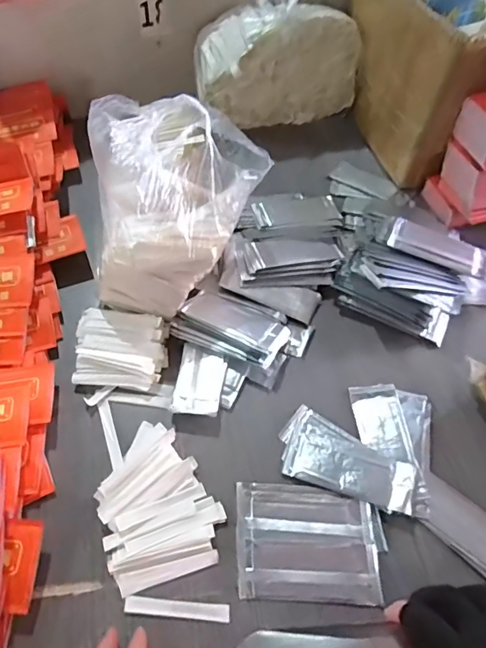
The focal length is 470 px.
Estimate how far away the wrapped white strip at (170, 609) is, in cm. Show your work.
Endpoints: (124, 604), (229, 614)
Real span: about 9.4 cm
Span in pixels = sqrt((229 - 124)^2 + (614 - 604)^2) = 105 px
Distance = focal length * real span / span in pixels = 470 * 9.4 / 105 = 42.1 cm
